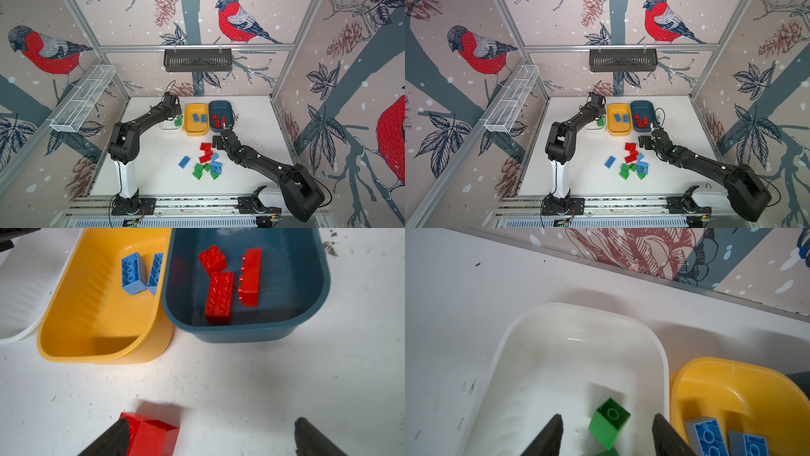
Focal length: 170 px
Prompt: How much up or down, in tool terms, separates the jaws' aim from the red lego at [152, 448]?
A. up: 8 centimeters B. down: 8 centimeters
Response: B. down: 8 centimeters

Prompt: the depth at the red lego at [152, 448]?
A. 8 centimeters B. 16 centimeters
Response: B. 16 centimeters

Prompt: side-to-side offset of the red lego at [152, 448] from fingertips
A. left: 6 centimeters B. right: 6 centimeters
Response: A. left: 6 centimeters

